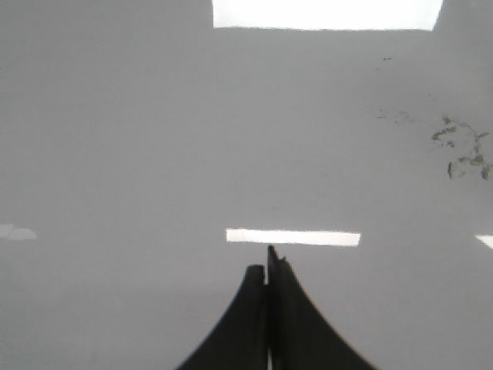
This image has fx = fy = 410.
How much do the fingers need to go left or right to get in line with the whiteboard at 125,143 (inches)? 4.7 inches left.
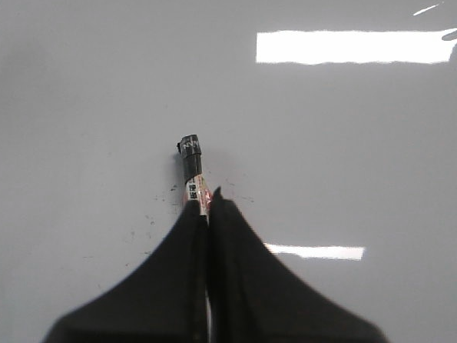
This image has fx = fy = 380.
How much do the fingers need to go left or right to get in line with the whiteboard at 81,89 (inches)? 5.3 inches left.
